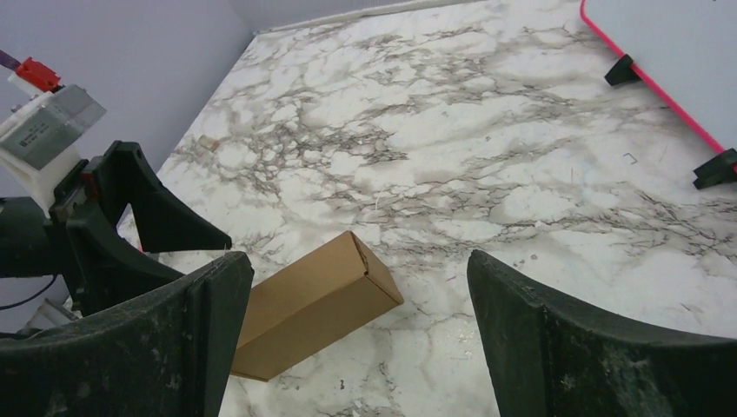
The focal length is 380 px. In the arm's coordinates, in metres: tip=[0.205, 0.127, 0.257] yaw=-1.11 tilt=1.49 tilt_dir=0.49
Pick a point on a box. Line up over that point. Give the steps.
Box: pixel (334, 290)
Spot straight below the gripper: (478, 378)
Error right in the picture ≈ -0.099 m
Error up in the picture ≈ 0.065 m
Picture right, in the arm's axes = (cos(yaw), sin(yaw)) = (cos(-1.11), sin(-1.11)) = (0.445, -0.896)
Picture up, in the arm's axes = (-sin(yaw), cos(yaw)) = (0.896, 0.445)
Move = error right × picture right + error up × picture up = -0.099 × (0.445, -0.896) + 0.065 × (0.896, 0.445) = (0.014, 0.118) m
Goal = tip + move = (0.205, 0.127) + (0.014, 0.118) = (0.219, 0.245) m
Distance to move = √(0.014² + 0.118²) = 0.119 m
Lined up to begin with (within 0.02 m)? 0.119 ≥ 0.02, so no
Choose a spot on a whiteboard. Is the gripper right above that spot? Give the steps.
Whiteboard: pixel (676, 34)
Spot straight below the gripper: (478, 378)
Error right in the picture ≈ 0.251 m
Error up in the picture ≈ 0.277 m
Picture right, in the arm's axes = (cos(yaw), sin(yaw)) = (cos(-1.11), sin(-1.11)) = (0.445, -0.896)
Picture up, in the arm's axes = (-sin(yaw), cos(yaw)) = (0.896, 0.445)
Move = error right × picture right + error up × picture up = 0.251 × (0.445, -0.896) + 0.277 × (0.896, 0.445) = (0.360, -0.102) m
Goal = tip + move = (0.205, 0.127) + (0.360, -0.102) = (0.565, 0.025) m
Distance to move = √(0.360² + (-0.102)²) = 0.374 m
Lined up (within 0.02 m)? 0.374 ≥ 0.02, so no
